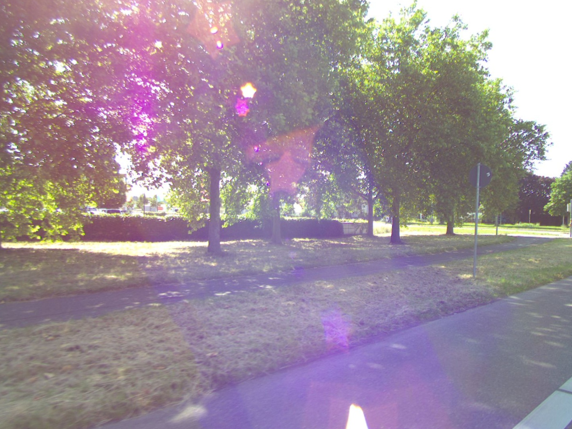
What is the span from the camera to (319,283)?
9127mm

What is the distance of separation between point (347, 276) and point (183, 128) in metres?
5.68

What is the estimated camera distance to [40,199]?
65.4 ft

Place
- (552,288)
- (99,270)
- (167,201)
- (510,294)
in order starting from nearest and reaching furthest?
1. (510,294)
2. (552,288)
3. (99,270)
4. (167,201)

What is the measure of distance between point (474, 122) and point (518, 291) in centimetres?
1430

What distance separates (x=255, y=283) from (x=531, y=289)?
6.30 meters

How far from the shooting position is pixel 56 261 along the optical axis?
1336cm

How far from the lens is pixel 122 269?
11326 millimetres

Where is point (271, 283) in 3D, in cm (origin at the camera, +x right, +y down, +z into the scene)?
(-36, 162, 973)

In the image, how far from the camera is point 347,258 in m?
15.2

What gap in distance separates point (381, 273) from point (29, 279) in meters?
8.86

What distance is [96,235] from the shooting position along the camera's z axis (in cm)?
2659

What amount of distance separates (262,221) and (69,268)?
65.9 ft

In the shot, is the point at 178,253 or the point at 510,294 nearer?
the point at 510,294

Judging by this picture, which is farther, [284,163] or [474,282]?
[284,163]

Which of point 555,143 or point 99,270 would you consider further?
point 555,143

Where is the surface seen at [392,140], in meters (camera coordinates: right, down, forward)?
(6.86, -4.62, 25.96)

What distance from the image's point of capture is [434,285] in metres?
8.88

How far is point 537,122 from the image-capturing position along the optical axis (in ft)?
115

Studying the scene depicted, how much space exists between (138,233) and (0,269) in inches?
669

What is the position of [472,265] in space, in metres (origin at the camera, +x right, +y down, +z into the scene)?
(5.96, 1.56, 12.80)

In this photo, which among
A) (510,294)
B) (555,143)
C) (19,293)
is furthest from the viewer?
(555,143)

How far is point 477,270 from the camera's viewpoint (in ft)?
38.7
